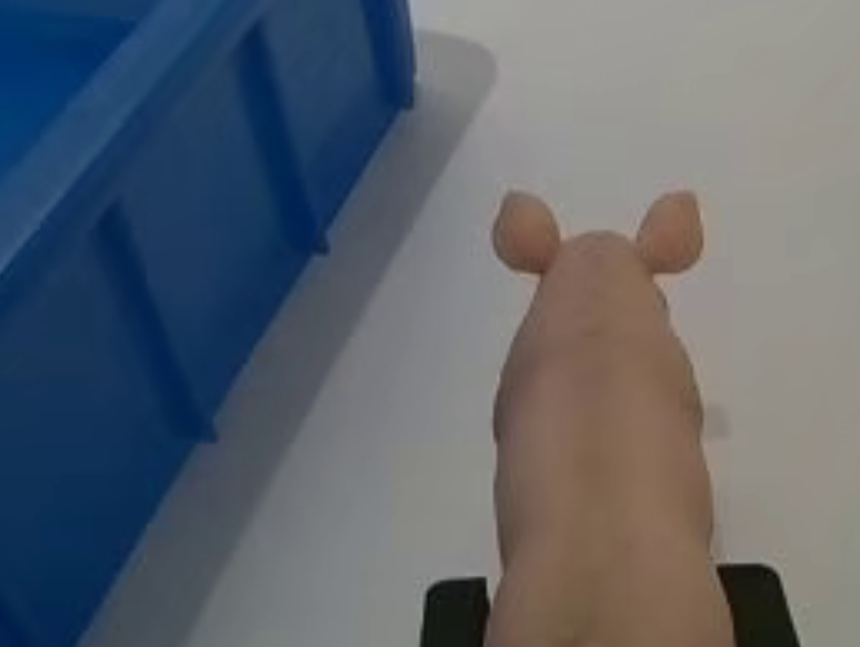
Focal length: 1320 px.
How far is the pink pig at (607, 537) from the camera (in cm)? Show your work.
Real size ~ 2.6 cm
Opposite edges: (498, 543), (714, 533)
Apparent size = sqrt((714 - 498)**2 + (543 - 533)**2) = 216 px
Depth = focal length * real size / apparent size = 1320 * 2.6 / 216 = 15.9 cm
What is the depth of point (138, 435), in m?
0.201
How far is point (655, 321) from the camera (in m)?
0.176
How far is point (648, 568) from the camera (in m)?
0.152
